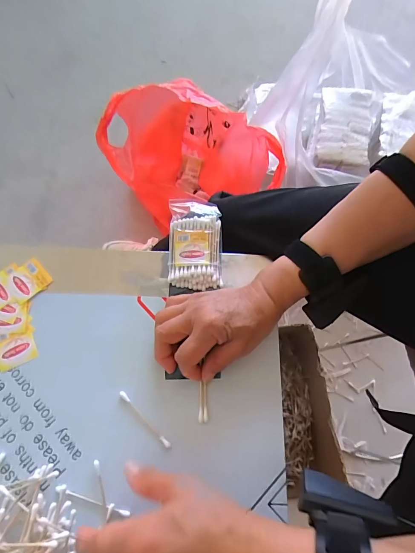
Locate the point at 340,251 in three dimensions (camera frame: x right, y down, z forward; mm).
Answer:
(126, -23, 303)

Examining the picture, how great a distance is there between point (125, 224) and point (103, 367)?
639 millimetres

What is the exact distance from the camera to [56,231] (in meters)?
0.964

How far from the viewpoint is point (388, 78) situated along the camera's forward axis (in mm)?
794

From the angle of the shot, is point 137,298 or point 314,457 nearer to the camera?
point 137,298

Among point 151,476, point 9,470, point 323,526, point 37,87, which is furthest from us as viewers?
point 37,87

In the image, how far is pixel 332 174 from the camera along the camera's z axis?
0.647 m

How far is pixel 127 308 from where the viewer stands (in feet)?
1.189

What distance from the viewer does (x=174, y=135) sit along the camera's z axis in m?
0.895

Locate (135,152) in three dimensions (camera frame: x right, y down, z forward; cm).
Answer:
(-18.4, -31.6, 82.0)

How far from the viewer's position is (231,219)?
0.391 m

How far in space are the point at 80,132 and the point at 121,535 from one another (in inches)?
40.20

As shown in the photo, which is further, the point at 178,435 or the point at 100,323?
the point at 100,323

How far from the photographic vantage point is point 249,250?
0.391 metres

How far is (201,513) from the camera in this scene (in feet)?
0.772

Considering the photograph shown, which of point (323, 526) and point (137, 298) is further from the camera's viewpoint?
point (137, 298)

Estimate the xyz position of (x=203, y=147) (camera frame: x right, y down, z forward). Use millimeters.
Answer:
(-12, -367, 913)

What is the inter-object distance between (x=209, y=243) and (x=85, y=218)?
0.704 metres

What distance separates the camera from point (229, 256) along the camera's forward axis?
15.41 inches

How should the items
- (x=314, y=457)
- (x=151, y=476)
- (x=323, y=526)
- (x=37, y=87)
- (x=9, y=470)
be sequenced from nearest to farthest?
(x=323, y=526), (x=151, y=476), (x=9, y=470), (x=314, y=457), (x=37, y=87)

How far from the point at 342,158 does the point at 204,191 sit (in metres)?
0.359

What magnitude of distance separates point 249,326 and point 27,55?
4.273 ft

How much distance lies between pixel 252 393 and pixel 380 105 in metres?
0.779
